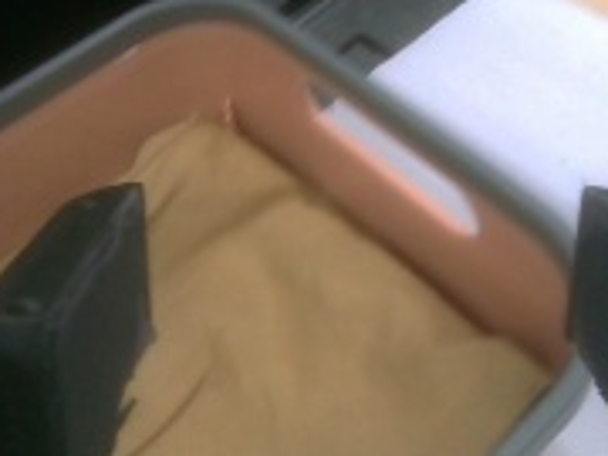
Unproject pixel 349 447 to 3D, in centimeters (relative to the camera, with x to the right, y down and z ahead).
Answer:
(1.4, 6.6, 22.6)

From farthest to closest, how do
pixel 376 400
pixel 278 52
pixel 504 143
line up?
1. pixel 504 143
2. pixel 278 52
3. pixel 376 400

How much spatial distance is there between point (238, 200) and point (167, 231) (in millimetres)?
29

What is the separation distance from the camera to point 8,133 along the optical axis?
25.2 cm

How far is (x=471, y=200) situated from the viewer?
0.671 ft

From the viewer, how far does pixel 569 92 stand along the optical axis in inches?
12.61

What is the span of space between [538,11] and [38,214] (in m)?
0.25

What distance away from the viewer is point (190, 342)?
0.867ft

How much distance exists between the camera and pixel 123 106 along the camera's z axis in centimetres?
27.6

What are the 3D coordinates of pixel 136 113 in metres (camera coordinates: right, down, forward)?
(-0.065, -0.045, 0.281)

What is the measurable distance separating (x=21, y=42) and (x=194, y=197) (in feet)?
3.28

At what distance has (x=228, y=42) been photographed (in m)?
0.27

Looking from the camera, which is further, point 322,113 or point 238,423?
point 322,113

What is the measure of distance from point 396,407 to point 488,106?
6.12 inches

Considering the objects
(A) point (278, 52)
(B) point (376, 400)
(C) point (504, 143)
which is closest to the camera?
(B) point (376, 400)

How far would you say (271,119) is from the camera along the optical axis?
0.28 metres

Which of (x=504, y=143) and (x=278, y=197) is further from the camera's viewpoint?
(x=504, y=143)

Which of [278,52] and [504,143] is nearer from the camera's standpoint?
[278,52]

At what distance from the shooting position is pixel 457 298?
24.1 cm

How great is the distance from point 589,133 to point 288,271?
0.466 feet

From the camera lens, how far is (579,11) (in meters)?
0.35

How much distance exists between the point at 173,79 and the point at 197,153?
3.0cm

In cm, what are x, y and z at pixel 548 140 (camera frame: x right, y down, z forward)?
(10.3, -3.7, 30.7)
